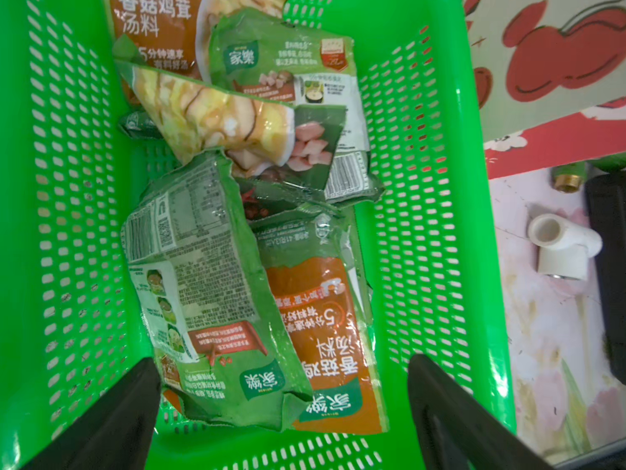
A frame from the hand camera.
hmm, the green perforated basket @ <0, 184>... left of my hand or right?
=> left
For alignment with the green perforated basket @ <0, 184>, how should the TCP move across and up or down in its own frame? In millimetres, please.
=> left 118, then up 45
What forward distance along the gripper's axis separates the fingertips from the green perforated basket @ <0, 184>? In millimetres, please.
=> 47
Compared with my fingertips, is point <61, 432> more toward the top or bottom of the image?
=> bottom
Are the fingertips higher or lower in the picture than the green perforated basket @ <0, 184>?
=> lower
